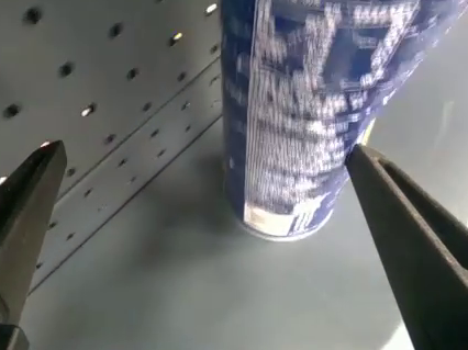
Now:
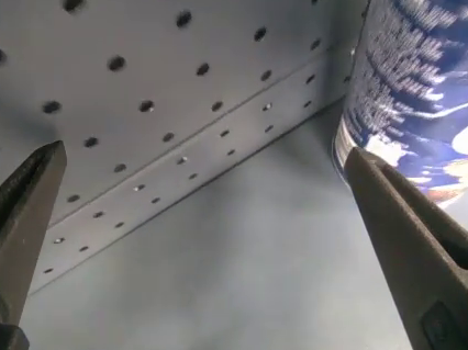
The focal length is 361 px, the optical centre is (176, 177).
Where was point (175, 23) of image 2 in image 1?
[4, 115]
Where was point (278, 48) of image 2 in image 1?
[114, 116]
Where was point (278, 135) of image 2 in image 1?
[144, 182]
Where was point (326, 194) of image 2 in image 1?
[193, 227]
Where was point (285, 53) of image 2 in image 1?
[121, 118]
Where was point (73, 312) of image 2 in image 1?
out of view
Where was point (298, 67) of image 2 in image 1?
[139, 126]
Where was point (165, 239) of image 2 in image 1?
[55, 301]
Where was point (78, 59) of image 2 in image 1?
out of view
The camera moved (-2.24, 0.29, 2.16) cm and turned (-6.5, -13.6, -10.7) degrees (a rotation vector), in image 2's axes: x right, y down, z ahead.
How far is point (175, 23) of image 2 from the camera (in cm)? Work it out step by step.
In image 1: (4, 115)
Lens distortion: small
With the camera's turn undone = (4, 115) rotated by (6.5, 13.6, 10.7) degrees = (113, 56)
Disparity in x = 113 - 175 = -62 px
Pixels from centre = 113 - 176 = -63 px
Depth = (focal length * move right - pixels from centre * move ahead) / disparity = (361 * (-2.24) - (-63) * 2.16) / (-62) = (-808.64 - (-136.08)) / (-62) = -672.56 / (-62) = 10.8 cm
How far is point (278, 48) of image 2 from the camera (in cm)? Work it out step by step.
In image 1: (114, 116)
Lens distortion: small
With the camera's turn undone = (114, 116) rotated by (6.5, 13.6, 10.7) degrees = (216, 71)
Disparity in x = 216 - 278 = -62 px
Pixels from centre = 216 - 176 = 40 px
Depth = (focal length * move right - pixels from centre * move ahead) / disparity = (361 * (-2.24) - 40 * 2.16) / (-62) = (-808.64 - 86.4) / (-62) = -895.04 / (-62) = 14.4 cm
